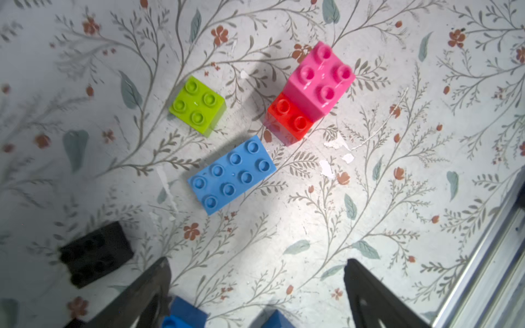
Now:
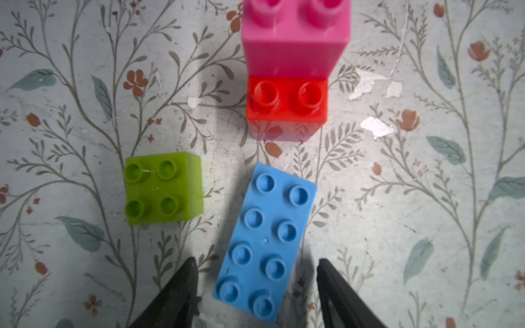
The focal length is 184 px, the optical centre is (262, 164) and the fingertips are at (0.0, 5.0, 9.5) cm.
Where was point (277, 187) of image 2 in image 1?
[257, 154]
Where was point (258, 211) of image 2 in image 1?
[240, 157]
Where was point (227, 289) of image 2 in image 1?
[198, 181]
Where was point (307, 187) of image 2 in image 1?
[271, 165]
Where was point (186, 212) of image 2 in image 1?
[203, 129]
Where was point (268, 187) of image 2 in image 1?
[253, 150]
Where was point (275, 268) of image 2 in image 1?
[229, 190]
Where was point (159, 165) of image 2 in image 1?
[207, 94]
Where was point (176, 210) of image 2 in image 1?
[200, 124]
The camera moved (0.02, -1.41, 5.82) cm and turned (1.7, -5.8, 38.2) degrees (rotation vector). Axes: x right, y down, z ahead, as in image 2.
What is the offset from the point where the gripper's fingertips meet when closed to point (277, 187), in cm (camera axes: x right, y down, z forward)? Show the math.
Same point in image 1: (257, 154)
Lens distortion: small, but non-square pixels can throw off triangulation
Depth by eye ~ 8.8 cm
Right of the camera = (x - centre x) * depth / focal length = (277 - 262) * 8.8 / 184 = 0.7 cm
Down from the camera = (y - centre y) * depth / focal length = (187 - 164) * 8.8 / 184 = 1.1 cm
Offset = (right, down, depth) - fingertips = (0.7, 1.1, 8.8) - (0.0, 5.0, 9.5) = (0.7, -3.9, -0.7) cm
Between the fingers? no
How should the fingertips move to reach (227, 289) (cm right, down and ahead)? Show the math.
Same point in image 1: (198, 181)
Lens distortion: small, but non-square pixels can throw off triangulation
Depth by eye ~ 8.5 cm
Right of the camera ~ -1.6 cm
Down from the camera ~ 5.5 cm
Offset = (right, down, depth) - fingertips = (-1.6, 5.5, 8.5) - (0.0, 5.0, 9.5) = (-1.6, 0.5, -1.0) cm
Between the fingers? yes
